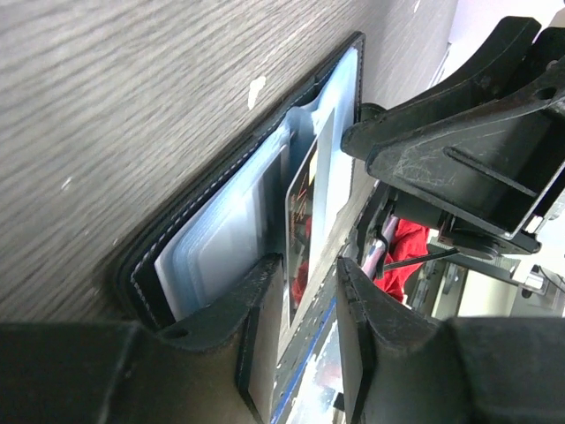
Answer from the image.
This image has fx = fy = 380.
farther object (the spot at pixel (x=208, y=309) | the spot at pixel (x=304, y=17)): the spot at pixel (x=304, y=17)
farther object (the spot at pixel (x=161, y=124) | the spot at pixel (x=490, y=146)): the spot at pixel (x=490, y=146)
the spot at pixel (x=112, y=224) distance from viewpoint: 3 in
the spot at pixel (x=175, y=235) z-depth: 4 in
measured distance the spot at pixel (x=161, y=124) to the spot at pixel (x=304, y=17): 3 in
lens-to-spot at pixel (x=153, y=250) distance: 4 in
